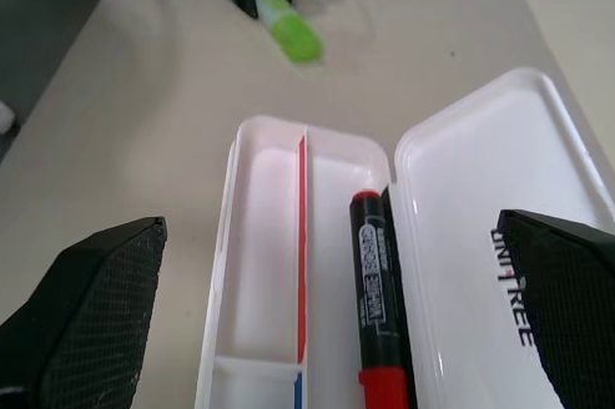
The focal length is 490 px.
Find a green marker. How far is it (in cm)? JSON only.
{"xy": [297, 39], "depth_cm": 33.6}
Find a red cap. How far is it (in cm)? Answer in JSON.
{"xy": [383, 382], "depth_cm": 19.7}
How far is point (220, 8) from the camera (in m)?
0.363
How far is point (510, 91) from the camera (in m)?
0.253
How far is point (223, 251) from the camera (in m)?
0.239
